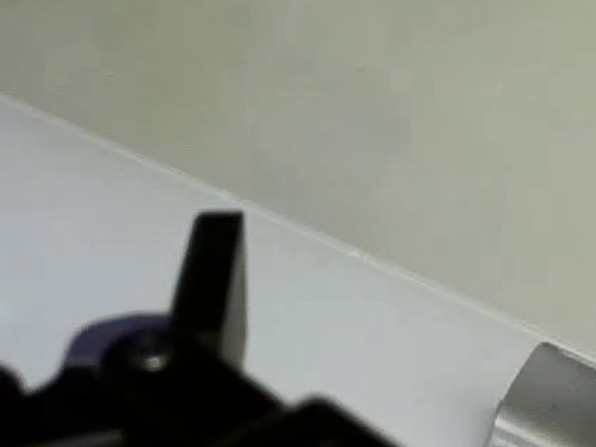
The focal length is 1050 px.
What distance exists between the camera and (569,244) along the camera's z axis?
0.585m

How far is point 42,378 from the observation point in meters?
0.439

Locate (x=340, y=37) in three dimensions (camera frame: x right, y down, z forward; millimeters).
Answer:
(27, -121, 674)

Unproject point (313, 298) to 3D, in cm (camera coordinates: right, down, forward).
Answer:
(0.7, 3.5, 50.3)

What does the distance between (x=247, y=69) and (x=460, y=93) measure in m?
0.140

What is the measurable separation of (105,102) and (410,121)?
183 millimetres

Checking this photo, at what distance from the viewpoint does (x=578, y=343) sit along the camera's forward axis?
0.525m

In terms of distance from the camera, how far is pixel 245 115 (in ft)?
1.938

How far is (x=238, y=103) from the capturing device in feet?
1.956

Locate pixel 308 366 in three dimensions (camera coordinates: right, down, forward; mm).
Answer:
(5, 63, 475)

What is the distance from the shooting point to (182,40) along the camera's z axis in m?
0.627

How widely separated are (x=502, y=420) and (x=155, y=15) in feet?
1.075

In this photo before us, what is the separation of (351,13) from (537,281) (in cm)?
24.5

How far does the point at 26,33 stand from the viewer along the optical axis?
0.595 m

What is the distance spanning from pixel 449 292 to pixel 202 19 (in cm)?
24.3

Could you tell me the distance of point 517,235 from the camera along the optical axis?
0.576m

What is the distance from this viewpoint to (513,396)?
0.459 m

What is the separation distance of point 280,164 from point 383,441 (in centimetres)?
47.1
